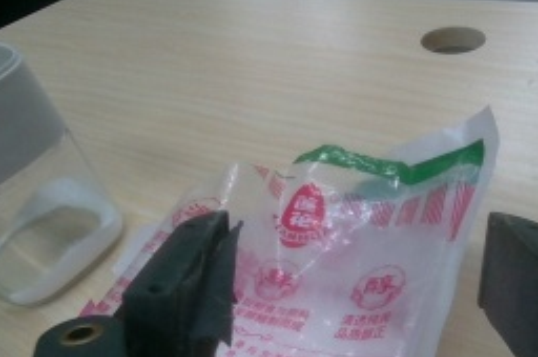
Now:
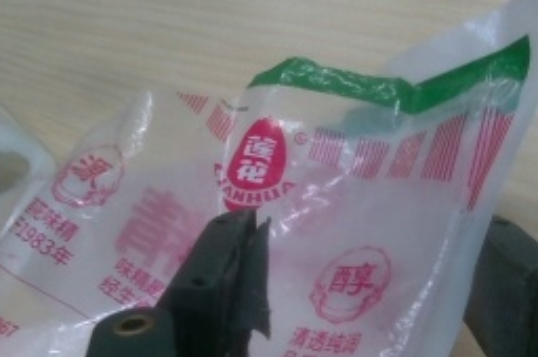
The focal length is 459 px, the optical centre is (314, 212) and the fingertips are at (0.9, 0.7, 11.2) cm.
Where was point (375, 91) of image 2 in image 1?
[384, 169]
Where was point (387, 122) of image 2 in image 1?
[393, 190]
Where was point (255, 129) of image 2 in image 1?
[301, 191]
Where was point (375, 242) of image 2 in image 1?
[392, 262]
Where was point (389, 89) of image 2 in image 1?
[393, 168]
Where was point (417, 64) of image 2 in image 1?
[412, 153]
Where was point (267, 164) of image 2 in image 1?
[312, 215]
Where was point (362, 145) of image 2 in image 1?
[377, 204]
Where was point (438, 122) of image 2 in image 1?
[428, 190]
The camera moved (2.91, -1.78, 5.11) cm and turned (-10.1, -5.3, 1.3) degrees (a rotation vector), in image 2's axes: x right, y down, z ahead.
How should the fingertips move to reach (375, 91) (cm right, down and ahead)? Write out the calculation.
Match in image 1: (384, 169)
Lens distortion: small
Corrected for the turn = (384, 169) rotated by (10.1, 5.3, -1.3) degrees = (429, 81)
Parallax in x = 429 − 375 = 54 px
Pixels from centre = 429 − 314 = 115 px
Depth = (focal length × move right − pixels from centre × move ahead) ÷ parallax = (459 × 2.91 − 115 × 5.11) ÷ 54 = (1335.69 − 587.65) ÷ 54 = 748.04 ÷ 54 = 13.9 cm
Right of the camera = (x − centre x) × depth ÷ focal length = (375 − 314) × 13.9 ÷ 459 = 1.8 cm
Down from the camera = (y − centre y) × depth ÷ focal length = (91 − 212) × 13.9 ÷ 459 = -3.7 cm
Offset = (right, down, depth) − fingertips = (1.8, -3.7, 13.9) − (0.9, 0.7, 11.2) = (0.9, -4.4, 2.7) cm
Would the fingertips close on that exact spot? no
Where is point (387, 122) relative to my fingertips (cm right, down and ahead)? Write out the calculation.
Match in image 1: (393, 190)
Lens distortion: small
Corrected for the turn = (393, 190) rotated by (10.1, 5.3, -1.3) degrees = (439, 104)
Parallax in x = 439 − 387 = 52 px
Pixels from centre = 439 − 314 = 125 px
Depth = (focal length × move right − pixels from centre × move ahead) ÷ parallax = (459 × 2.91 − 125 × 5.11) ÷ 52 = (1335.69 − 638.75) ÷ 52 = 696.94 ÷ 52 = 13.4 cm
Right of the camera = (x − centre x) × depth ÷ focal length = (387 − 314) × 13.4 ÷ 459 = 2.1 cm
Down from the camera = (y − centre y) × depth ÷ focal length = (122 − 212) × 13.4 ÷ 459 = -2.6 cm
Offset = (right, down, depth) − fingertips = (2.1, -2.6, 13.4) − (0.9, 0.7, 11.2) = (1.2, -3.3, 2.2) cm
Would the fingertips close on that exact spot? no
